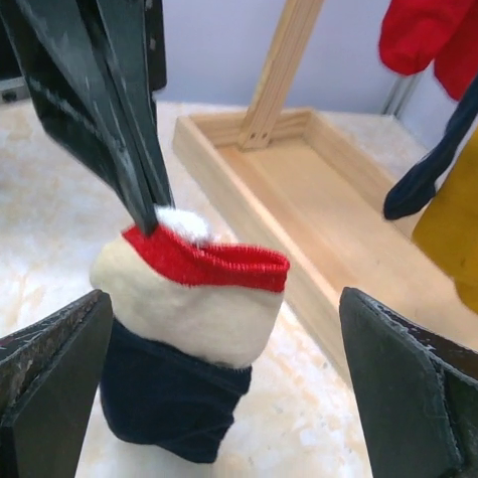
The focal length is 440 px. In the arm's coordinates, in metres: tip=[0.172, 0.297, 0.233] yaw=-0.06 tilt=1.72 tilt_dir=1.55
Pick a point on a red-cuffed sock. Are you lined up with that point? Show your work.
Red-cuffed sock: pixel (188, 327)
Spot straight below the gripper: (214, 331)
Offset right in the image ~ -0.009 m
Offset up in the image ~ 0.001 m
Image right, in the arm's axes = (cos(yaw), sin(yaw)) = (cos(-0.06), sin(-0.06)) = (0.998, -0.060)
Image up, in the arm's axes = (-sin(yaw), cos(yaw)) = (0.060, 0.998)
Move = offset right * image right + offset up * image up = -0.009 * (0.998, -0.060) + 0.001 * (0.060, 0.998) = (-0.009, 0.002) m
Goal = tip + move = (0.172, 0.297) + (-0.009, 0.002) = (0.163, 0.299) m
Distance to move = sqrt((-0.009)**2 + 0.002**2) = 0.009 m
Lined up (within 0.02 m)? 0.009 < 0.02, so yes
